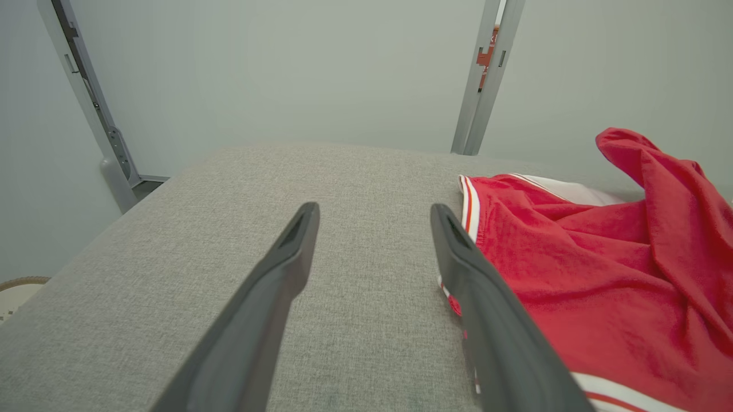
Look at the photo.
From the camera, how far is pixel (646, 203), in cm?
roughly 24.6 centimetres

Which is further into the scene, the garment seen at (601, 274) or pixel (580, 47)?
pixel (580, 47)

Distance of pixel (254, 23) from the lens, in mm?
roughly 637 millimetres

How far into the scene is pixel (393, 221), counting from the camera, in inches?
roughly 11.4 inches

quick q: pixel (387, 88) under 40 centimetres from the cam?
no

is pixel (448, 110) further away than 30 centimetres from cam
yes

